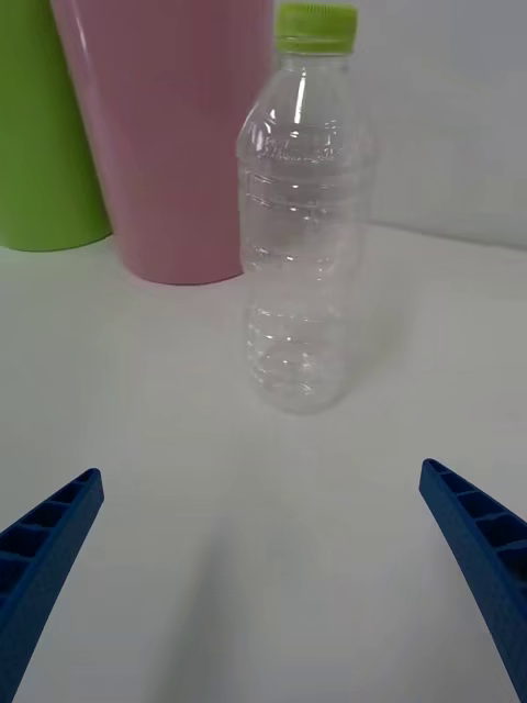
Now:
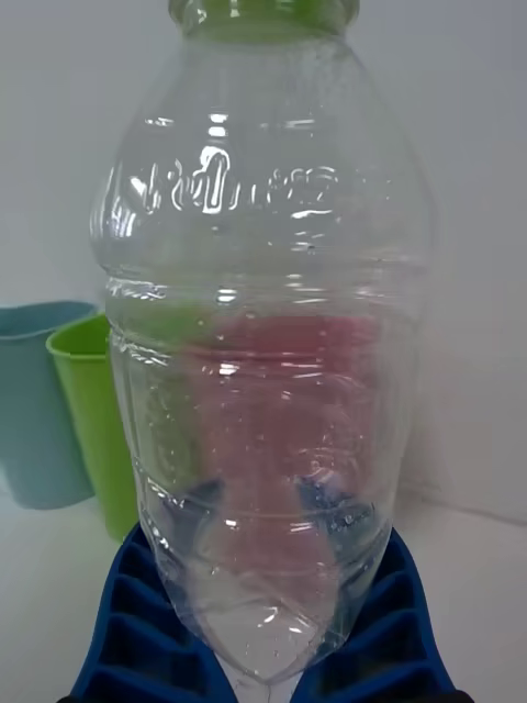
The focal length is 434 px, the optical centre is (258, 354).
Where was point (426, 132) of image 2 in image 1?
out of view
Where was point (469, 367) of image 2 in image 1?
[374, 45]
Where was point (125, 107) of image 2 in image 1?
out of view
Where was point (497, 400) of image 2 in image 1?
[399, 87]
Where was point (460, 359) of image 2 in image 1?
[366, 35]
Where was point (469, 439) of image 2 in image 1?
[368, 141]
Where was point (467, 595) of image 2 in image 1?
[347, 274]
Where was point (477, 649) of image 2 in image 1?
[346, 303]
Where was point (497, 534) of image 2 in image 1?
[385, 239]
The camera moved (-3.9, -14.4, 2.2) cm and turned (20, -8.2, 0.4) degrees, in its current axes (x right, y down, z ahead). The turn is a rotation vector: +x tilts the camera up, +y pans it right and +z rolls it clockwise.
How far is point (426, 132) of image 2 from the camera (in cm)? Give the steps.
In image 1: out of view, so can't triangulate
Depth ≈ 36.1 cm
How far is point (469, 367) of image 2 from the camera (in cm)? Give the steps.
In image 1: (374, 45)
Lens distortion: too large to triangulate
Depth ≈ 40.7 cm
